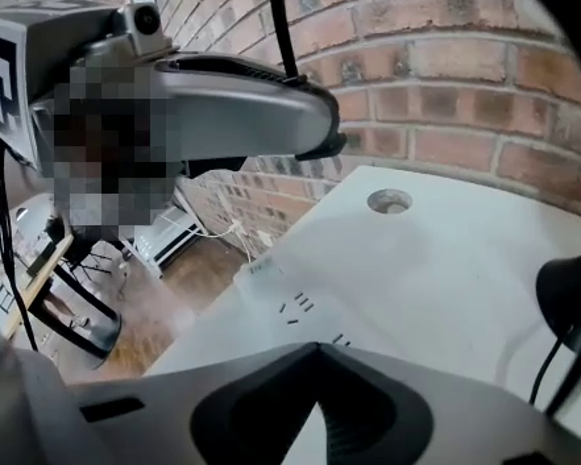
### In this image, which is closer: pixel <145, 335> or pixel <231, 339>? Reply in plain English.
Pixel <231, 339>, it seems.

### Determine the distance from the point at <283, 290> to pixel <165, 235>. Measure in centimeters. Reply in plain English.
196.6 centimetres

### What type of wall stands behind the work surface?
The wall is made of brick with light mortar joints.

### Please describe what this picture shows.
The picture shows a wrist-level view of a gripper over a white tabletop beside a brick wall, with a grey mechanical device at the upper left and part of a room with a wooden floor in the background.

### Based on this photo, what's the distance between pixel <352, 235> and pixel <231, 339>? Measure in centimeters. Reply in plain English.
It comes to 15.8 centimetres.

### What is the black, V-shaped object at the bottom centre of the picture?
It appears to be part of the gripper that carries the camera.

